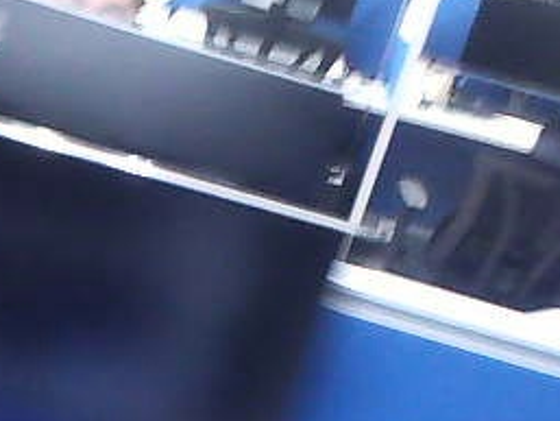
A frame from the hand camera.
Query: is the surface at [27, 304] nearer to camera compared to the surface at [232, 140]
Reply YES or NO.
Result: YES
Query: is the surface at [147, 332] nearer to camera compared to the surface at [441, 83]
Reply YES or NO.
Result: YES
Query: is the surface at [160, 219] nearer to camera compared to the surface at [382, 97]
Reply YES or NO.
Result: YES
Query: Report the depth value at the surface at [334, 18]. Report lengths in inches.
Result: 137.1 inches from the camera.
Query: dist the surface at [441, 83] to the surface at [27, 304] in inches?
Result: Just about 130.2 inches.
